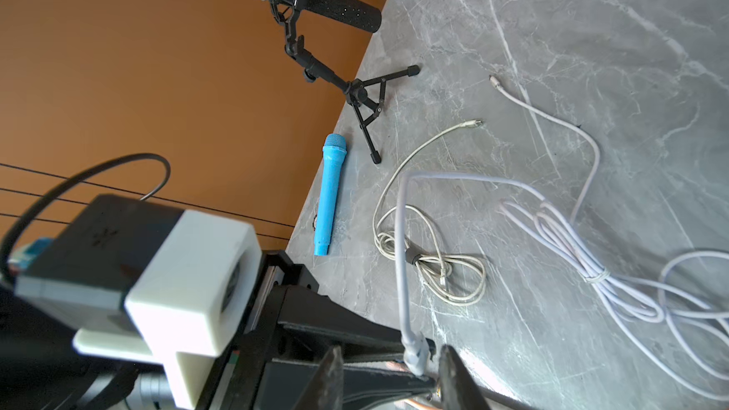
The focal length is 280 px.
The approach-axis offset between the TCP and the plug at x=415, y=353 is 0.029 metres.
The horizontal offset in the image from the tool tip to the plug at x=415, y=353 is 0.011 metres right.
